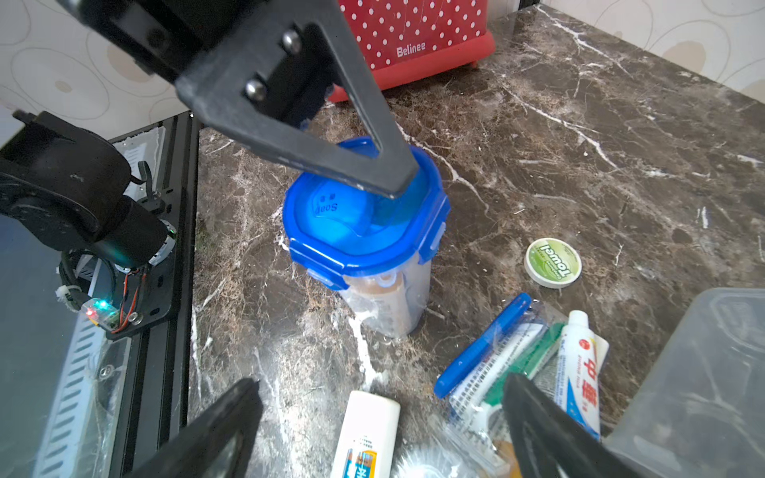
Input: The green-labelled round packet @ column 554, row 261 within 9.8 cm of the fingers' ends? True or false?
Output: False.
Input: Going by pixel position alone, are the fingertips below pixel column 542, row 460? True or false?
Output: False.
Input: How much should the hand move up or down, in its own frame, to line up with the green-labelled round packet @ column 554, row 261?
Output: Down 4.2 cm.
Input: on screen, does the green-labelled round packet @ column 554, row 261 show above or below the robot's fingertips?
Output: Above.
